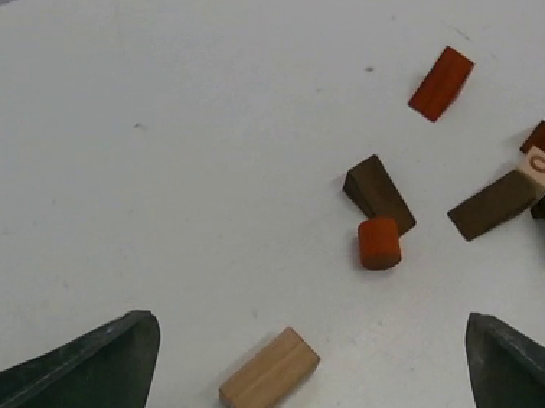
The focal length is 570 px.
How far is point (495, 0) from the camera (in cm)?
56.5
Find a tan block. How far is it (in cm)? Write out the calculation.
Position in the image: (267, 378)
Edge pixels: (249, 357), (286, 397)
Size in pixels = sqrt((286 - 249)^2 + (397 - 357)^2) = 54 px
True size: about 3.3 cm
Distance from the camera = focal length * true size / size in pixels = 570 * 3.3 / 54 = 34.8 cm
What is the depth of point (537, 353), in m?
0.109
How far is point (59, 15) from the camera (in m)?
0.455
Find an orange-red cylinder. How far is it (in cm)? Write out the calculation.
Position in the image: (377, 241)
Edge pixels: (375, 218), (382, 268)
Size in pixels = sqrt((382 - 375)^2 + (268 - 218)^2) = 50 px
True size: about 3.6 cm
Distance from the camera = focal length * true size / size in pixels = 570 * 3.6 / 50 = 41.0 cm
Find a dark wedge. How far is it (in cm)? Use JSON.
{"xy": [377, 191], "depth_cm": 42.7}
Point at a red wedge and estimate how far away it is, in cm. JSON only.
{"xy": [439, 82], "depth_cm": 48.2}
